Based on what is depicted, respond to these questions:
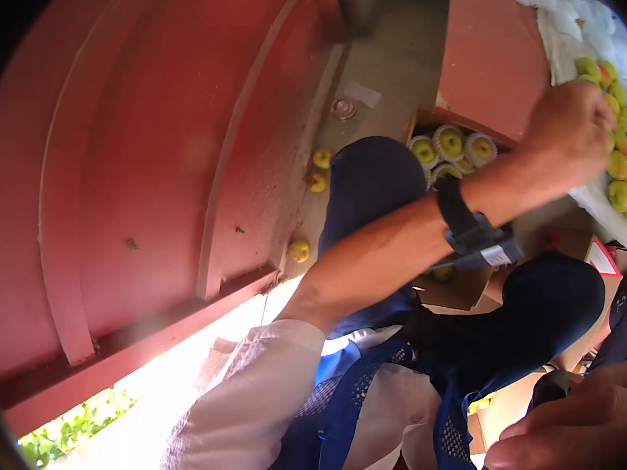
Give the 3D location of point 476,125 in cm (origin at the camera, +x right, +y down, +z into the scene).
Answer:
(26.4, -18.4, 29.9)

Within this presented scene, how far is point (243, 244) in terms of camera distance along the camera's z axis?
57.0 centimetres

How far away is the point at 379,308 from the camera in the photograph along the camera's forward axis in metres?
0.335

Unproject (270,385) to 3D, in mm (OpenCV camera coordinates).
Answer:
(-39, 129, 177)

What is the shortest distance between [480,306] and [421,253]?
399 millimetres

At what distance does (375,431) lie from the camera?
18.3 cm

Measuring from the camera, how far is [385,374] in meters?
0.270

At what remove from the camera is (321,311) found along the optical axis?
0.778 feet

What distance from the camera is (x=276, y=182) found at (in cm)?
64.6

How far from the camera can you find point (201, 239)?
0.429m

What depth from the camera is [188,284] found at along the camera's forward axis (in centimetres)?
41.4

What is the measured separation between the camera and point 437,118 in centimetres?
32.4

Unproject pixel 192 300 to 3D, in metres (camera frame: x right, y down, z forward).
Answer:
(-0.246, 0.129, 0.428)

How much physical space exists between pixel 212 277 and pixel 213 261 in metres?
0.036
